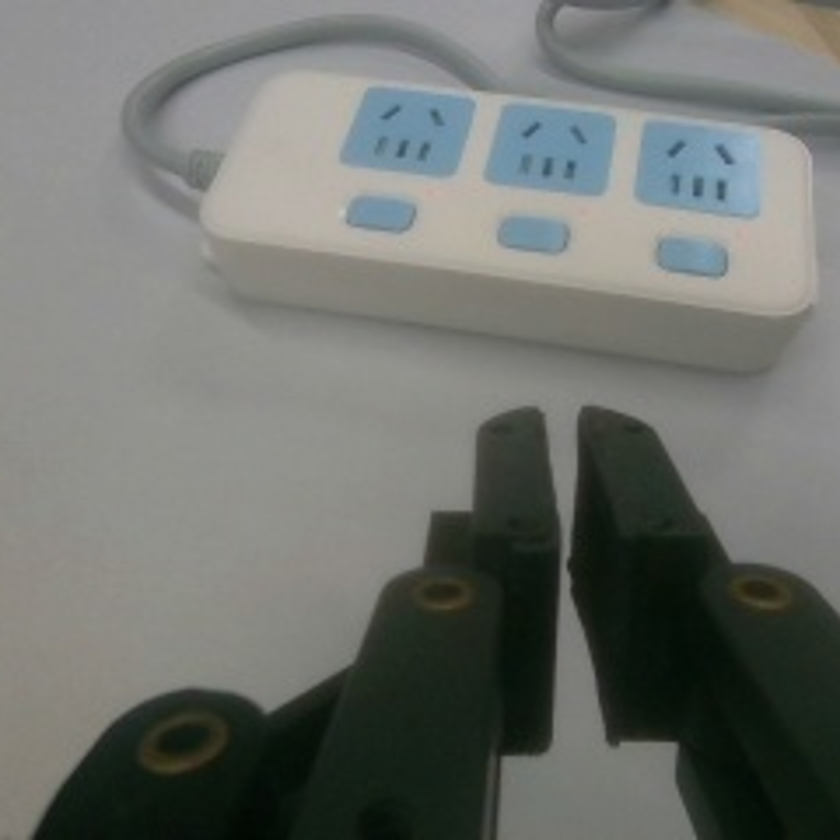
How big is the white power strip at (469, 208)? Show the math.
Actual size ≈ 16.3 cm
Opposite edges: (222, 171), (813, 260)
Apparent size = √((813 − 222)² + (260 − 171)²) = 598 px
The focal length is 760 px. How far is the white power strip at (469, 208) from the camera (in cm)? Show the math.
Depth = focal length × actual size / apparent size = 760 × 16.3 / 598 = 20.7 cm
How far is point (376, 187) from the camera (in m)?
0.21
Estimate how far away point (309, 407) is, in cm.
21.1
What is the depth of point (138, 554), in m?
0.19
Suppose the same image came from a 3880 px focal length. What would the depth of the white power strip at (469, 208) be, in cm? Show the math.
Depth = focal length × actual size / apparent size = 3880 × 16.3 / 598 = 105.8 cm
